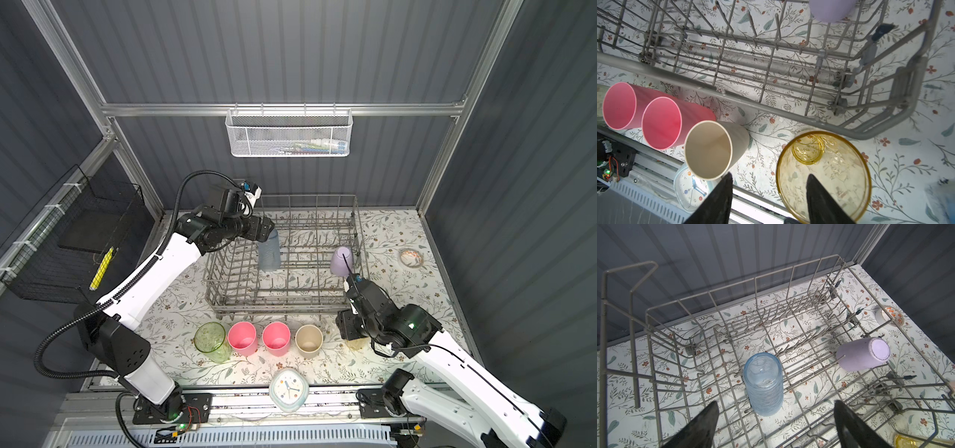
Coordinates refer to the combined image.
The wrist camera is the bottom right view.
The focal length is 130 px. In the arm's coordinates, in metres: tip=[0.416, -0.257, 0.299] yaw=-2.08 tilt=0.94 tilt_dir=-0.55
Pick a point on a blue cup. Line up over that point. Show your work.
Blue cup: at (763, 385)
Spot straight below the gripper: (769, 406)
Gap right in the image ≈ -0.012 m
Gap up in the image ≈ 0.029 m
Image right, in the arm's axes = (cos(yaw), sin(yaw)) = (cos(-2.08), sin(-2.08)) = (-0.487, -0.873)
Image up, in the arm's axes = (-sin(yaw), cos(yaw)) = (0.873, -0.487)
Move = gap right × image right + gap up × image up = -0.012 × (-0.487, -0.873) + 0.029 × (0.873, -0.487) = (0.031, -0.004) m
New position = tip + move = (0.416, -0.257) + (0.031, -0.004) = (0.447, -0.261) m
Distance to move = √(0.031² + (-0.004)²) = 0.031 m
Lined up before the move (within 0.02 m)? 0.031 ≥ 0.02, so no
